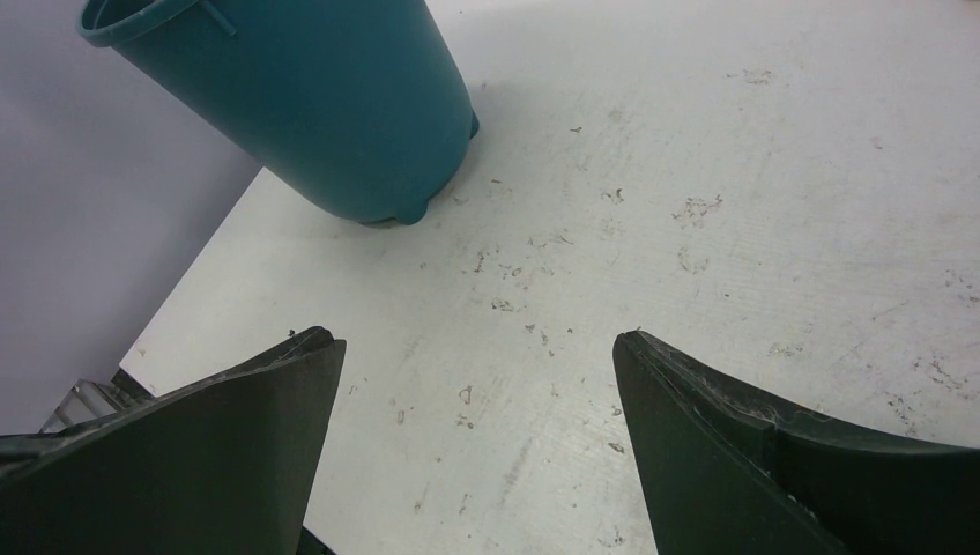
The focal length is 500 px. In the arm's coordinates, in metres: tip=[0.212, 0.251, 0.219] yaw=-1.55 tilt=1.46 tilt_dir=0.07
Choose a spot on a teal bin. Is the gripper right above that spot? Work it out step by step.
Teal bin: at (321, 80)
Where the gripper would land: (627, 474)
Error right in the picture: about -0.147 m
Error up in the picture: about 0.256 m
Picture right, in the arm's axes = (cos(yaw), sin(yaw)) = (cos(-1.55), sin(-1.55)) = (0.021, -1.000)
Picture up, in the arm's axes = (-sin(yaw), cos(yaw)) = (1.000, 0.021)
Move = error right * picture right + error up * picture up = -0.147 * (0.021, -1.000) + 0.256 * (1.000, 0.021) = (0.253, 0.152) m
Goal = tip + move = (0.212, 0.251) + (0.253, 0.152) = (0.465, 0.403) m
Length of the move = sqrt(0.253^2 + 0.152^2) = 0.295 m
Lined up (within 0.02 m)? 0.295 >= 0.02, so no
